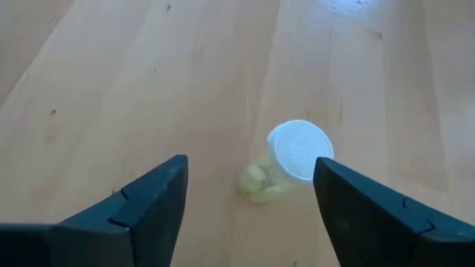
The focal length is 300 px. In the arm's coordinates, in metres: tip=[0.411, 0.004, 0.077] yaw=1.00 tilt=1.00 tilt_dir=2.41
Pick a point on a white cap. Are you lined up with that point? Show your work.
White cap: pixel (298, 143)
Spot straight below the gripper: (211, 225)
Error right in the image ≈ 0.022 m
Error up in the image ≈ 0.017 m
Image right, in the arm's axes = (cos(yaw), sin(yaw)) = (cos(1.00), sin(1.00)) = (0.540, 0.841)
Image up, in the arm's axes = (-sin(yaw), cos(yaw)) = (-0.841, 0.540)
Move = error right × image right + error up × image up = 0.022 × (0.540, 0.841) + 0.017 × (-0.841, 0.540) = (-0.002, 0.028) m
Target = tip + move = (0.411, 0.004) + (-0.002, 0.028) = (0.409, 0.032) m
Distance to move = √((-0.002)² + 0.028²) = 0.028 m
Lined up (within 0.02 m)? 0.028 ≥ 0.02, so no
